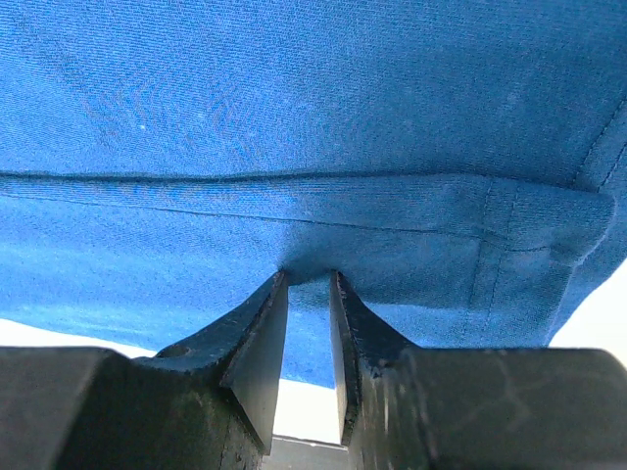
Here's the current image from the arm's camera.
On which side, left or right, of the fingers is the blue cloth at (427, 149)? right
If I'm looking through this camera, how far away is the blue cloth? 10.2 cm
